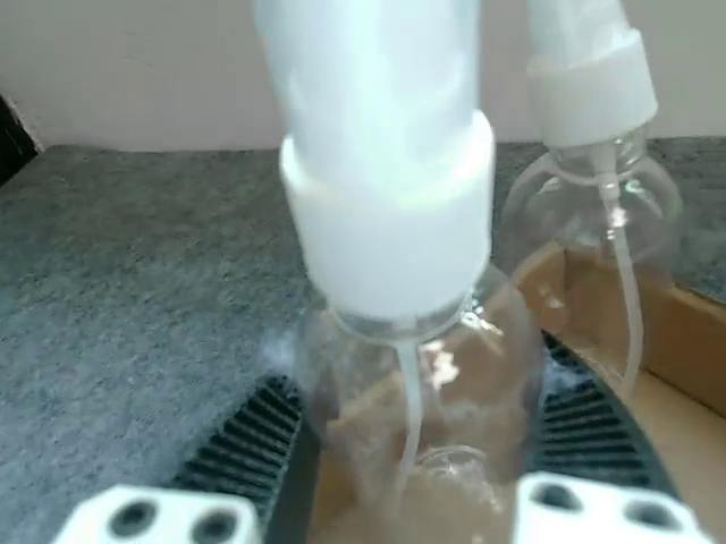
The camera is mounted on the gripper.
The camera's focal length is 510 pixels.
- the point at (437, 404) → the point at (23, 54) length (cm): 42.7
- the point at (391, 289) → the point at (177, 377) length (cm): 17.6
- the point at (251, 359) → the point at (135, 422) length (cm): 5.3
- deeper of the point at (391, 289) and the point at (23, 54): point at (23, 54)
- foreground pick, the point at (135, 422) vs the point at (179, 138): point at (135, 422)
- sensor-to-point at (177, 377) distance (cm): 22.9
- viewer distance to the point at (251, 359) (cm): 22.8
